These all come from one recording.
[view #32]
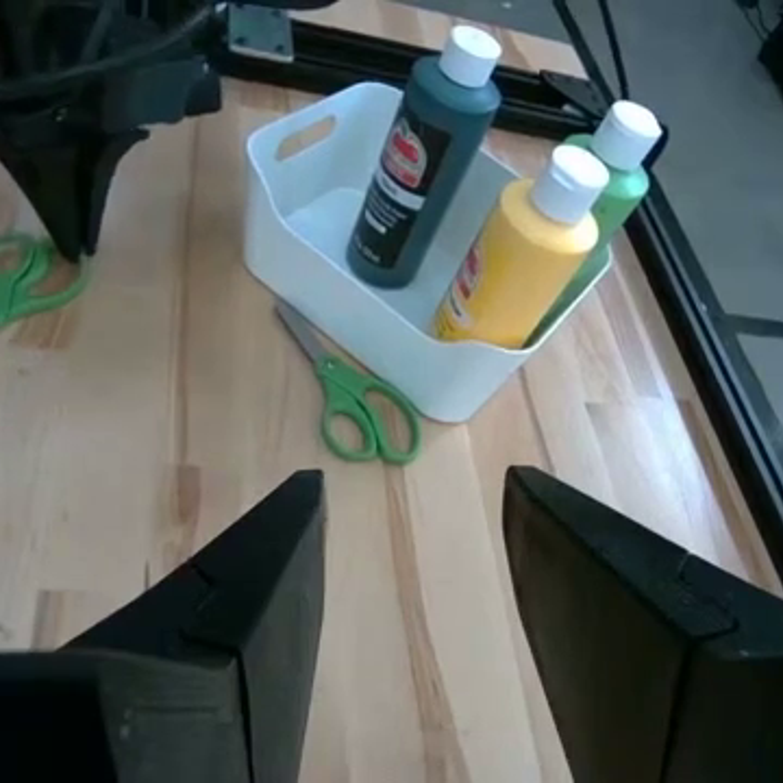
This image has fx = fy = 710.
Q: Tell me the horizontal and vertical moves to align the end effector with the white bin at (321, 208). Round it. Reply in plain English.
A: The alignment correction needed for the white bin at (321, 208) in the gripper's frame is 4 centimetres left and 0 centimetres up.
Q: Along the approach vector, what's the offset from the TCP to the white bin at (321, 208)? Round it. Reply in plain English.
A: Depth-wise, along the approach, the white bin at (321, 208) lies in front of the fingers by 40 centimetres.
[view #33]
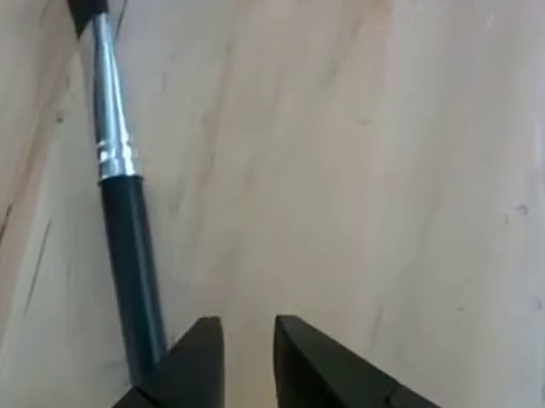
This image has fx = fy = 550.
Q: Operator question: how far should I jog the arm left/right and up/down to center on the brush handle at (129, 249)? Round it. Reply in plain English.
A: Lining up the fingers on the brush handle at (129, 249) means moving them 3 centimetres left and 1 centimetre up.
